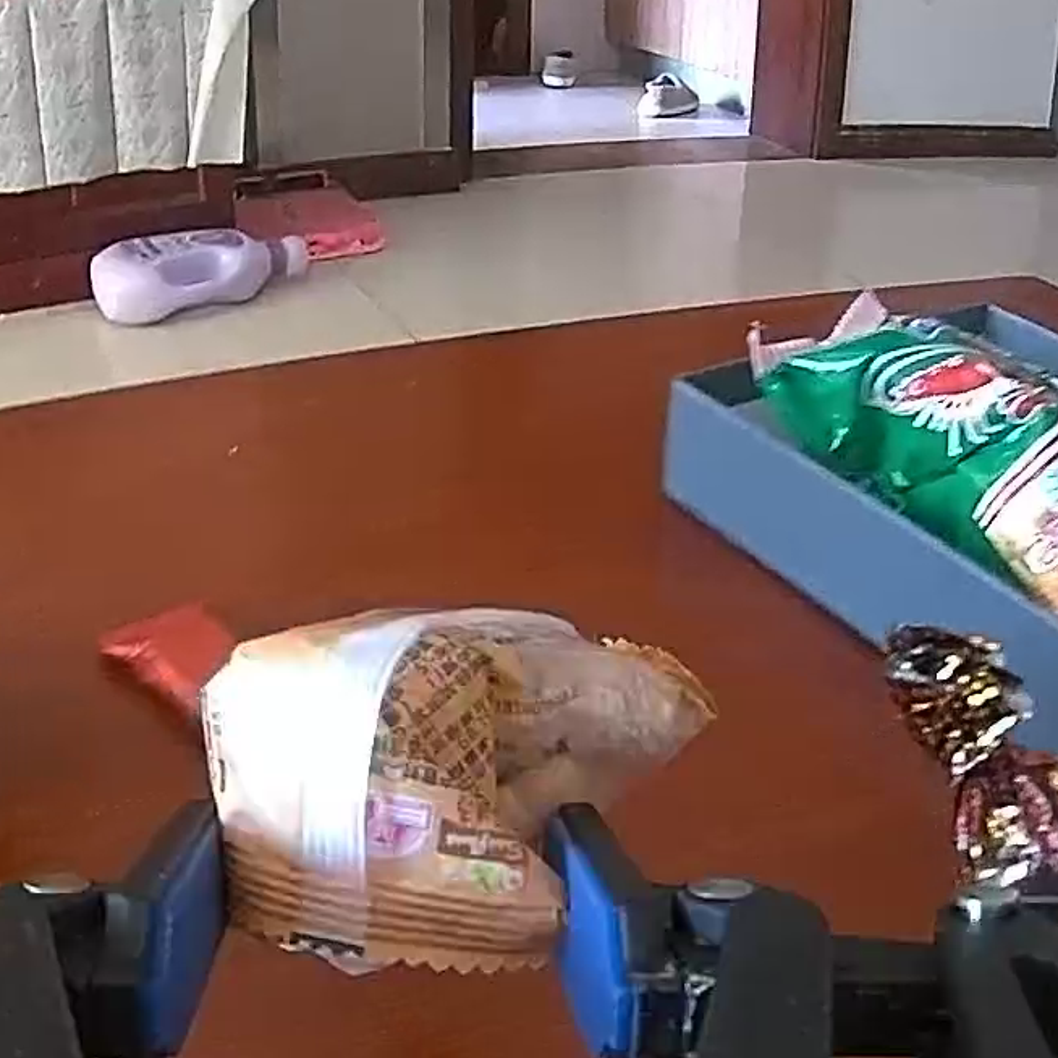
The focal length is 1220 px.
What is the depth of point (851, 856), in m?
0.250
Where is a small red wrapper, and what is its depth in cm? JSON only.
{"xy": [167, 652], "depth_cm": 30.9}
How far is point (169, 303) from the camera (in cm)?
172.9
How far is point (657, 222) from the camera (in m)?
2.193
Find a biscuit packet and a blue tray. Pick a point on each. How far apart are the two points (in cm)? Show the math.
Biscuit packet: pixel (416, 765), depth ≈ 13.3 cm
Blue tray: pixel (816, 505), depth ≈ 32.4 cm
Offset across the image ≈ 12.1 cm
Depth offset = 32.4 − 13.3 = 19.1 cm
Distance = √(offset across the image² + depth offset²) = √(12.1² + 19.1²) = 22.6 cm
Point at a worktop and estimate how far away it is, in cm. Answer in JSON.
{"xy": [5, 489], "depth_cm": 39.7}
